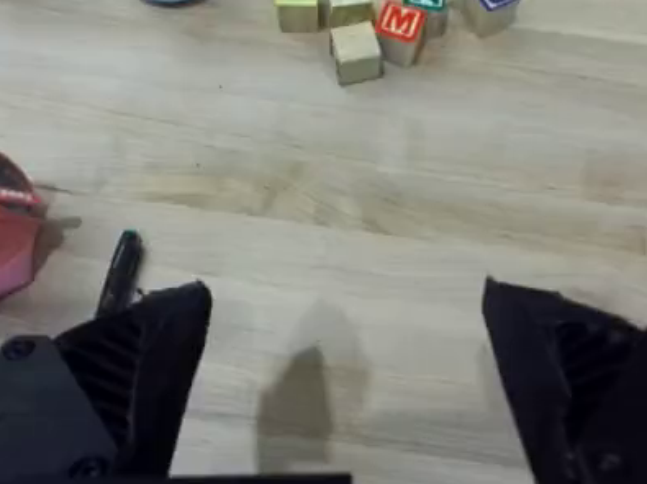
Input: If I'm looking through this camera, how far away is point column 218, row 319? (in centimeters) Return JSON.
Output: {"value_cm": 38.8}
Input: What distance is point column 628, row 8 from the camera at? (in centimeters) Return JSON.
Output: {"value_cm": 46.1}
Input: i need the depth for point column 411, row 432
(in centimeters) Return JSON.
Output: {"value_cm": 36.3}
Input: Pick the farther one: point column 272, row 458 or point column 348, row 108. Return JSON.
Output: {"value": "point column 348, row 108"}
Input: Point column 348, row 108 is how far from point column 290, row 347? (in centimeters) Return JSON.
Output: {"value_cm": 17.8}
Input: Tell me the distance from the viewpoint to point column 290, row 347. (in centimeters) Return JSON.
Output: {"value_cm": 38.2}
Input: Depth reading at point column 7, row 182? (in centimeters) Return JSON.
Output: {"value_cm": 36.3}
